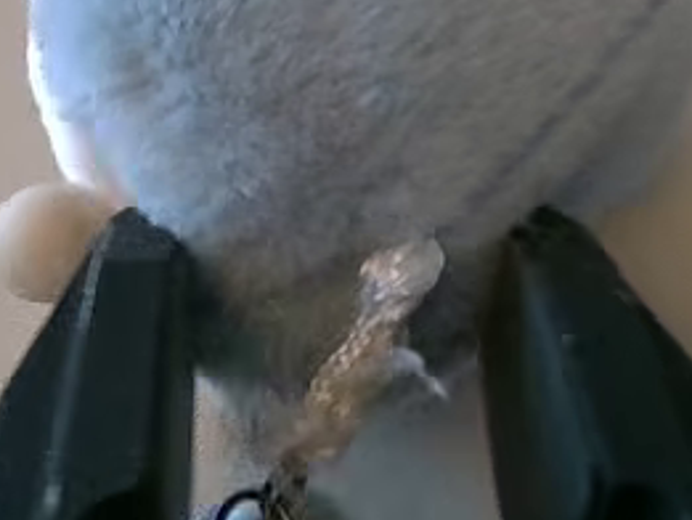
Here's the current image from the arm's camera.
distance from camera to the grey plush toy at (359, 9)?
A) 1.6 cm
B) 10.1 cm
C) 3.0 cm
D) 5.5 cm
B
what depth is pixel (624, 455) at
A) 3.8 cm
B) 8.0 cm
B
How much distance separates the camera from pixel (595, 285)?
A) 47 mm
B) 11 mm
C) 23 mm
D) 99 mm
D
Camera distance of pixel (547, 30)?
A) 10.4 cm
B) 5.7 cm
A
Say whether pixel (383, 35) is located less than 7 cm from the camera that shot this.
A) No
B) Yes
A
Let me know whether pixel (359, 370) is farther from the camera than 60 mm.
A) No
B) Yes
B
